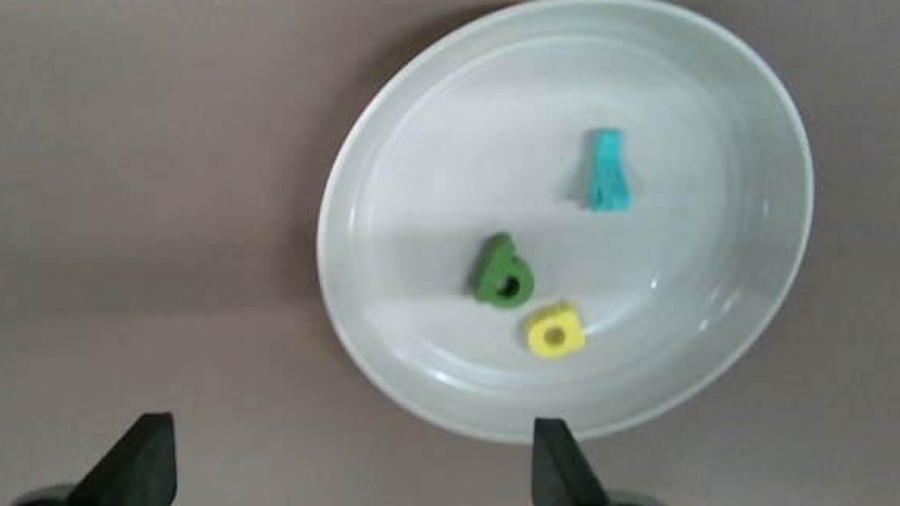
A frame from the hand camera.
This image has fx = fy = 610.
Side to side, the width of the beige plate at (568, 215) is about 19.6 centimetres.
